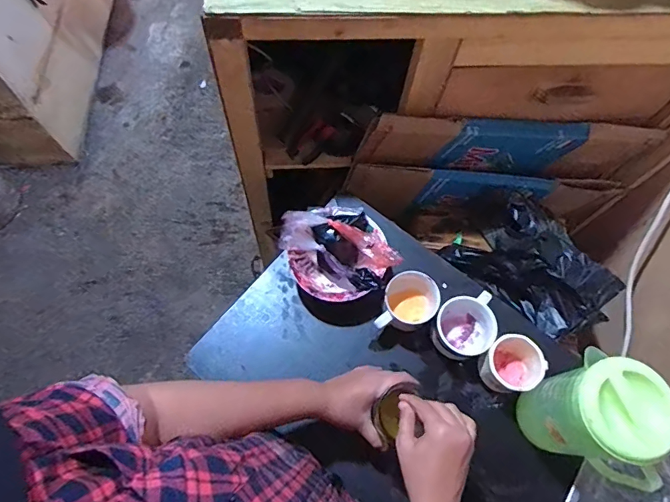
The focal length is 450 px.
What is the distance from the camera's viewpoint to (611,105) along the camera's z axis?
0.767m

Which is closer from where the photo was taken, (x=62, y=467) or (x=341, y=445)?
(x=62, y=467)

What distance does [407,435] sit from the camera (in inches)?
19.78

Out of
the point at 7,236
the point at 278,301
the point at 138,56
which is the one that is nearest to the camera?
the point at 278,301

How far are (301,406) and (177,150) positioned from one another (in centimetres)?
147.8

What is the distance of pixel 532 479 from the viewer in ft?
2.098

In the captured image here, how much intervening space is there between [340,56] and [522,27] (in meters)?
0.341

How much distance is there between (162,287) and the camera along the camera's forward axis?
1.566 metres

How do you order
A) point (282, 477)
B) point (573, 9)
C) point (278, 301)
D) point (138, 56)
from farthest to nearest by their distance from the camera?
point (138, 56), point (278, 301), point (573, 9), point (282, 477)

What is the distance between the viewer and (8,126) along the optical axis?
5.117ft

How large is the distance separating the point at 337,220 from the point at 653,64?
533 millimetres

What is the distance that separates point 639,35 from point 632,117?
0.224 metres

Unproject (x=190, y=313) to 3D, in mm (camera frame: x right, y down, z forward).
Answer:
(-491, 213, 1542)

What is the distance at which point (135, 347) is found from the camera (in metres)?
1.495

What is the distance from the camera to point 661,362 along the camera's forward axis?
845mm

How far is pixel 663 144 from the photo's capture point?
2.715ft

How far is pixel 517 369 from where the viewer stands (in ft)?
2.256

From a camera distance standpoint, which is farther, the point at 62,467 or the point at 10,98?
the point at 10,98

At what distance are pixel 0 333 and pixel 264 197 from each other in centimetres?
115.8

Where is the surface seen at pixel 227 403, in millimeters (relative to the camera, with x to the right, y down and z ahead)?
(-116, 165, 492)

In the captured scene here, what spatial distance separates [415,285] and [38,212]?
1550 millimetres

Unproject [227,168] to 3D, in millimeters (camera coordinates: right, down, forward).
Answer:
(-403, -308, 1703)

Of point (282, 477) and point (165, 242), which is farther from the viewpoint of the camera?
point (165, 242)
